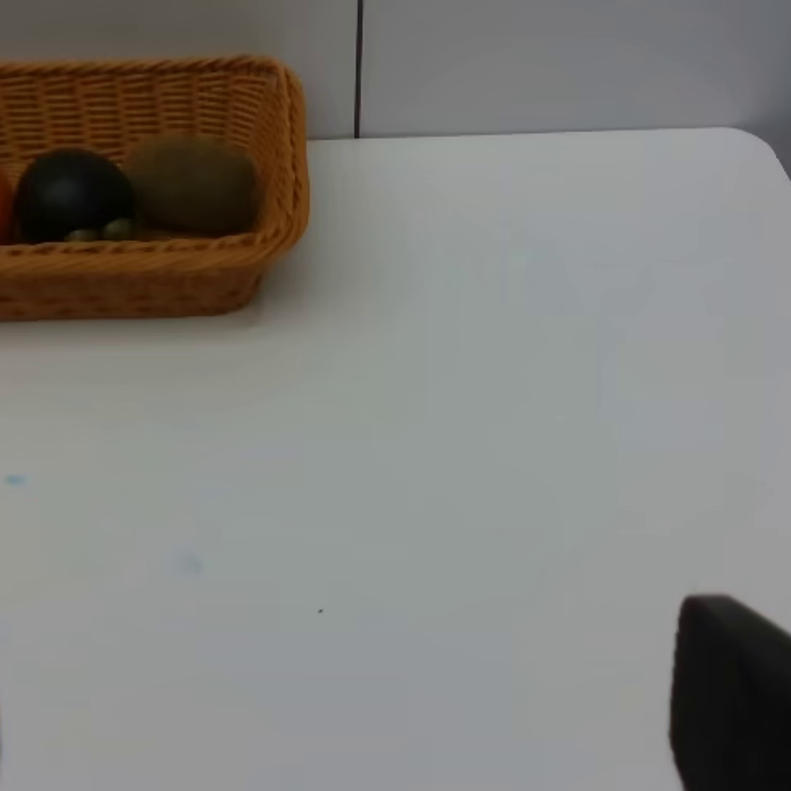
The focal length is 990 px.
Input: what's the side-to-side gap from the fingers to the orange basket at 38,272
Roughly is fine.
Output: 13 cm left.
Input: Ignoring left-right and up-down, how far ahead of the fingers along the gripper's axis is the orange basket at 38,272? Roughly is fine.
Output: 38 cm.
